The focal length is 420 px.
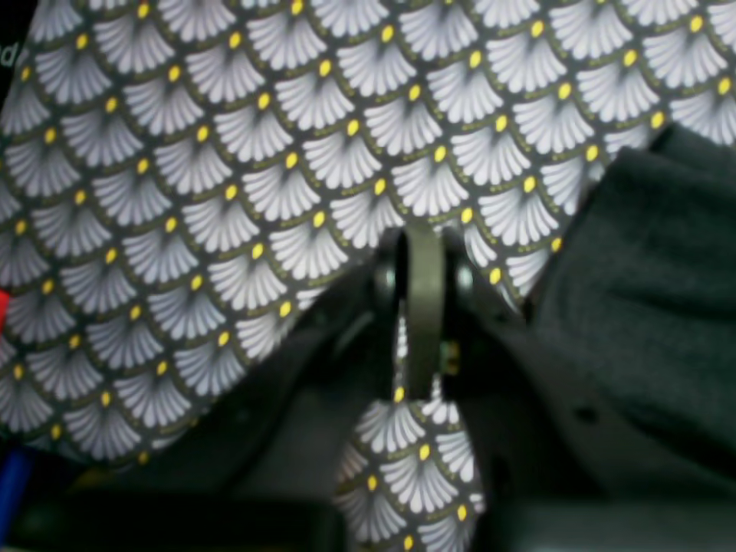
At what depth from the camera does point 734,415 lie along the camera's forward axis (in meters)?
0.140

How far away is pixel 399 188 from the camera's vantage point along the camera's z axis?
170mm

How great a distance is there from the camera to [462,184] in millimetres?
168

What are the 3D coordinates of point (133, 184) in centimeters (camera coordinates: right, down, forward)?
(-9.6, -3.8, 18.4)

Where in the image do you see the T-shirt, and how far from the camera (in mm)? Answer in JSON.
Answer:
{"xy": [718, 323], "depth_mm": 144}

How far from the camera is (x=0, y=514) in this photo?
240 mm

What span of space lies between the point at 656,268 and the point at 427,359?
106 mm

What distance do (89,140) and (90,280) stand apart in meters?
0.058

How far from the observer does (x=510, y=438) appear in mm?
73

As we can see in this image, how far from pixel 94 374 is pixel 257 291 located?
3.10 inches

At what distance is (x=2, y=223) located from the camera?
0.191 m

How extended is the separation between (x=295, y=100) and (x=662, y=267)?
15.7 centimetres

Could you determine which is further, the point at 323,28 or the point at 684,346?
the point at 323,28

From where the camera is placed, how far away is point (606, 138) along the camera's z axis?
159 millimetres

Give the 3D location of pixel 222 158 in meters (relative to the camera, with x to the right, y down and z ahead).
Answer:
(-0.059, -0.049, 0.179)

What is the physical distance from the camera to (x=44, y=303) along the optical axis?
19.0 cm

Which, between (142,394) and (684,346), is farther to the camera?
(142,394)
